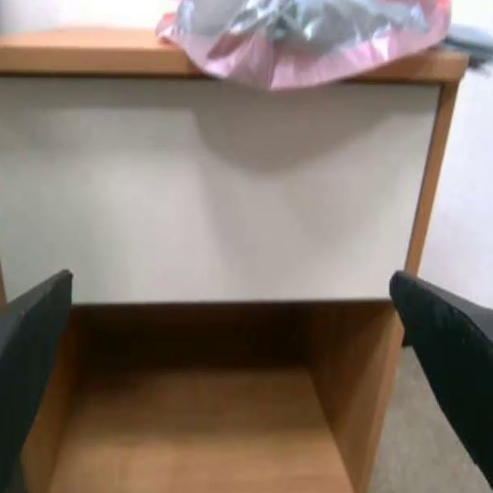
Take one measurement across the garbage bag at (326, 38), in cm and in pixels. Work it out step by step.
Real span ≈ 19.7 cm
Edge pixels: (165, 38), (445, 38)
Apparent span = 445 − 165 = 280 px
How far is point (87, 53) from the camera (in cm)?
26.0
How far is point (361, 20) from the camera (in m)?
0.254
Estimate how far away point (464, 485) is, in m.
0.571
